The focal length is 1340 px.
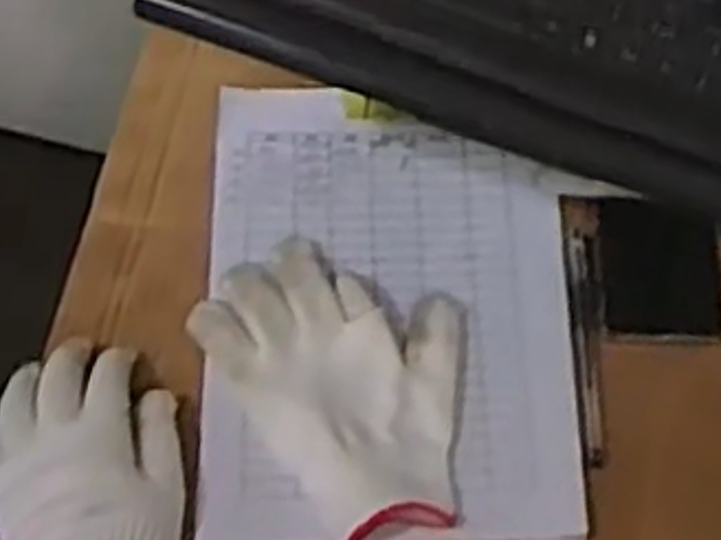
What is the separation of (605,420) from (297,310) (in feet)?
0.61

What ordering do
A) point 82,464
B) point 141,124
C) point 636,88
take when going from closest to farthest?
point 636,88, point 82,464, point 141,124

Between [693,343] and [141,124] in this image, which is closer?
[693,343]

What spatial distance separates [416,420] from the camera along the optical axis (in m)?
0.75

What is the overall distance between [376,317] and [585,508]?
0.16 m

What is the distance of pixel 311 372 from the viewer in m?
0.76

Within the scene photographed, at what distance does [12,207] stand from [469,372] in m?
0.76

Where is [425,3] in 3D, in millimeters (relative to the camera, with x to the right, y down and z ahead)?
(31, -130, 646)

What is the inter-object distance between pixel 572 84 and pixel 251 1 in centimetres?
16.3

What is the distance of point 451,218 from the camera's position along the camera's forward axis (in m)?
0.82

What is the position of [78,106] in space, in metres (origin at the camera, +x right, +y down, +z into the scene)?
(-0.280, -0.162, 1.340)

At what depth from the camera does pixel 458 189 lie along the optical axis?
824mm

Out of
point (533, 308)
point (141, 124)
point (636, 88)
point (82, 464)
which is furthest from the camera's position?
point (141, 124)

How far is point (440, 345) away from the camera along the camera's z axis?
0.76 meters

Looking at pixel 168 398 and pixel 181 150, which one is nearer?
pixel 168 398

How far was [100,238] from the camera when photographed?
830 mm

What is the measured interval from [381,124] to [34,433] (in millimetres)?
285

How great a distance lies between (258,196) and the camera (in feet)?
2.72

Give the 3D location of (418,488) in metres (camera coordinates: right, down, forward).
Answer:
(0.032, 0.118, 0.726)

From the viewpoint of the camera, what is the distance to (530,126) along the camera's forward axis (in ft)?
2.11

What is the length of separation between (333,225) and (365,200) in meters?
0.03

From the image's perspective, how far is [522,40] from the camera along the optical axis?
638 millimetres
